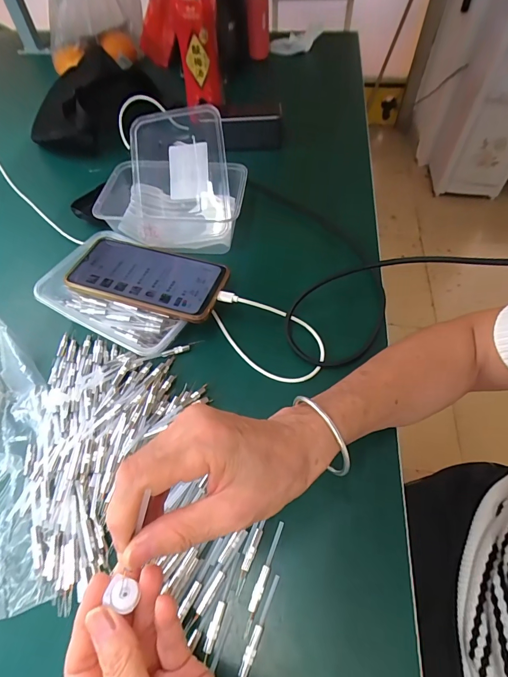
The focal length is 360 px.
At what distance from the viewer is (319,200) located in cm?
83.6

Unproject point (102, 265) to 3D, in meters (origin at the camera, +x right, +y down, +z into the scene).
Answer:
(-0.167, -0.080, 0.399)

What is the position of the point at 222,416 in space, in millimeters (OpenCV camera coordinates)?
(-18, 44, 207)

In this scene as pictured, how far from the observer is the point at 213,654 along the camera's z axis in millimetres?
239

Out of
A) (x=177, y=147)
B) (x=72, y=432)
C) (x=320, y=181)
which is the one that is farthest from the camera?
(x=320, y=181)

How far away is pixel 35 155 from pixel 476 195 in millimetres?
1946

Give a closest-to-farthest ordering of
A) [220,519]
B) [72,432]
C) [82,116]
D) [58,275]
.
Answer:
[220,519], [72,432], [58,275], [82,116]

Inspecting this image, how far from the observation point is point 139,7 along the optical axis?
0.75 meters

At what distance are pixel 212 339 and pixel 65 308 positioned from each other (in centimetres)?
15.8

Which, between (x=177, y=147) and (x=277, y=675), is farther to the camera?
(x=177, y=147)

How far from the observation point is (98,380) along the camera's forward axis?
35.0 cm

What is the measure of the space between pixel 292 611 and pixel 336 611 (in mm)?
31

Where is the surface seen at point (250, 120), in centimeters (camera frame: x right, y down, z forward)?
(-0.5, -35.8, 59.6)

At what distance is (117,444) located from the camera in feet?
0.99

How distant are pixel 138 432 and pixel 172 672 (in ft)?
0.53

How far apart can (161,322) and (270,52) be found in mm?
962

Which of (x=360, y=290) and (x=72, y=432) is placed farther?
(x=360, y=290)

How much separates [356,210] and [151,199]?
539mm

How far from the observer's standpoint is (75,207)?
489 mm

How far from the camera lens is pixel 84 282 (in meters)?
0.38

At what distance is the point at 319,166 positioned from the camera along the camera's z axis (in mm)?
734

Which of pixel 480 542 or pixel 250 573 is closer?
pixel 250 573

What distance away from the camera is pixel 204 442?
0.18 meters
